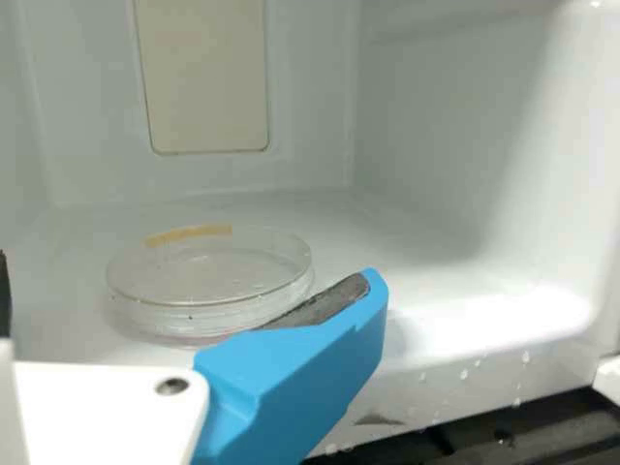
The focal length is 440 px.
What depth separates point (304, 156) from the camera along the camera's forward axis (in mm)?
397

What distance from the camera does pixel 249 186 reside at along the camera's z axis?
39.7 centimetres

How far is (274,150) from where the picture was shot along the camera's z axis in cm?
39.1

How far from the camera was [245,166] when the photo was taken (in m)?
0.39
